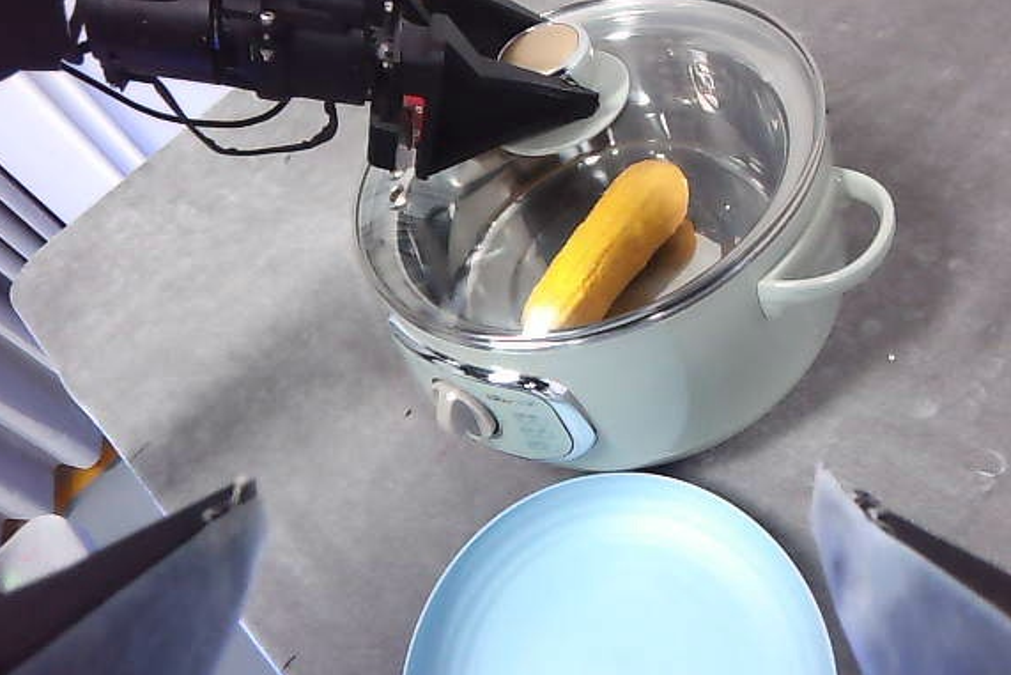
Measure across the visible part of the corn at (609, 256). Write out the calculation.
Actual size ~ 4.2 cm
Opposite edges: (575, 228), (635, 278)
Size in the image = sqrt((635 - 575)**2 + (278 - 228)**2) = 78 px
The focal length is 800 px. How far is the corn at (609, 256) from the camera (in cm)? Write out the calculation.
Distance from the camera = focal length * actual size / size in the image = 800 * 4.2 / 78 = 43.1 cm
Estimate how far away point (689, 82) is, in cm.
43.7
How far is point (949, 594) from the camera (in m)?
0.10
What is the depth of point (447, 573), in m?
0.41
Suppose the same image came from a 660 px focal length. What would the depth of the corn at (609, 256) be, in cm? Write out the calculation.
Distance from the camera = focal length * actual size / size in the image = 660 * 4.2 / 78 = 35.5 cm
